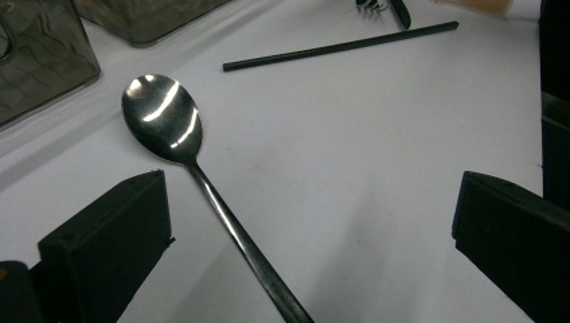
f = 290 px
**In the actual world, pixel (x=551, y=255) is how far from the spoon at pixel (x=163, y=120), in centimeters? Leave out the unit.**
15.1

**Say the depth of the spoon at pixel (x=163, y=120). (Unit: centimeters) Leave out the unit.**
14.7

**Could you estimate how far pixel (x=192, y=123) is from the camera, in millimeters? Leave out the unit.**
154

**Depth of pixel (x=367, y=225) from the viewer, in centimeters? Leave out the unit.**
14.3

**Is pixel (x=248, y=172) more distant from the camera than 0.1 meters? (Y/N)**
Y.

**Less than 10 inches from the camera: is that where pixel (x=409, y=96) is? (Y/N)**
Y.

